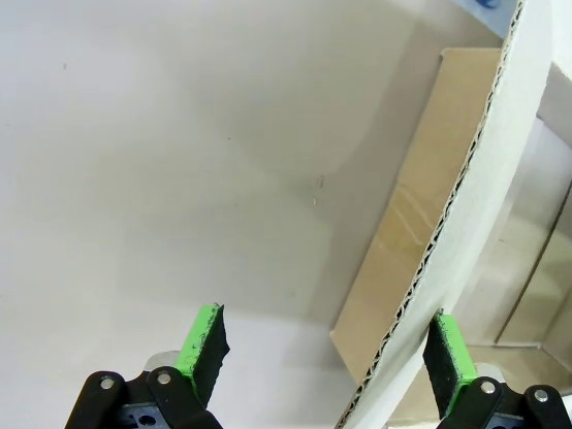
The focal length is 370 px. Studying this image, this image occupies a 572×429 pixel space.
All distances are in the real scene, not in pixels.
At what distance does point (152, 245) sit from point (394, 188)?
0.608 feet

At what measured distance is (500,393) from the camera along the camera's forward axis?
8.5 cm

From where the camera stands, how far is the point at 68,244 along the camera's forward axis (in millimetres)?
237

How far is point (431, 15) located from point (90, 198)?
0.277 m

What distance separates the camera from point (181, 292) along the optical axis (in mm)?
269

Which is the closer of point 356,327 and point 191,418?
point 191,418

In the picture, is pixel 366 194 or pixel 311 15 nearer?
pixel 311 15

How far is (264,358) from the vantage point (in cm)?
30.9

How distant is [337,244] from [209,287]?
0.337 feet

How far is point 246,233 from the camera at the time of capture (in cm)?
26.6

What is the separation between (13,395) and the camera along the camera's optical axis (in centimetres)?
26.2

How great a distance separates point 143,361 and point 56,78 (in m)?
0.227

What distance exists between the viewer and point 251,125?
0.241 metres

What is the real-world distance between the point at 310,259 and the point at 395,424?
0.138 m

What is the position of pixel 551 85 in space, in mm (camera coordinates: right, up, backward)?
(174, 88, -193)

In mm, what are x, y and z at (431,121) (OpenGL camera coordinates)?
(105, 69, -254)

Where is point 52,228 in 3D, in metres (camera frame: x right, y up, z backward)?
(-0.165, -0.008, -0.230)

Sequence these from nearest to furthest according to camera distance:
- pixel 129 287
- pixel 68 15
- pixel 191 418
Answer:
pixel 191 418, pixel 68 15, pixel 129 287

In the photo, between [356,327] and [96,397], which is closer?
[96,397]

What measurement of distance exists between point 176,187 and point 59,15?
143 millimetres

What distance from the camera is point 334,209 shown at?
275mm

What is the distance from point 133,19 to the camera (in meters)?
0.199

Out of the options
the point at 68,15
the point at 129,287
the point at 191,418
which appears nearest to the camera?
the point at 191,418
